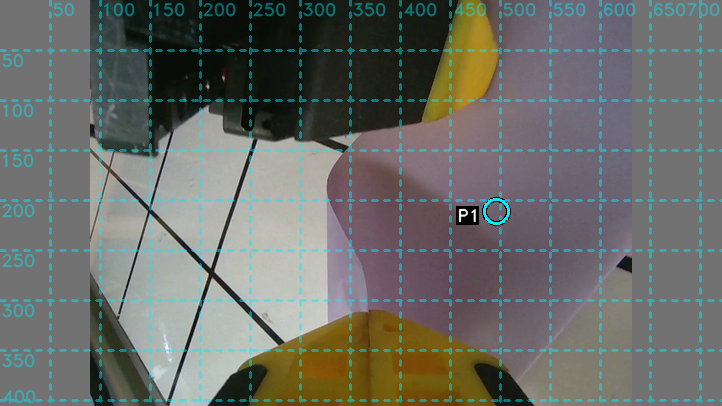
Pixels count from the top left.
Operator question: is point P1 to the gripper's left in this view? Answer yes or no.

no

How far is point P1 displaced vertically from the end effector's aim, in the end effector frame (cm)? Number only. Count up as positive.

2.0

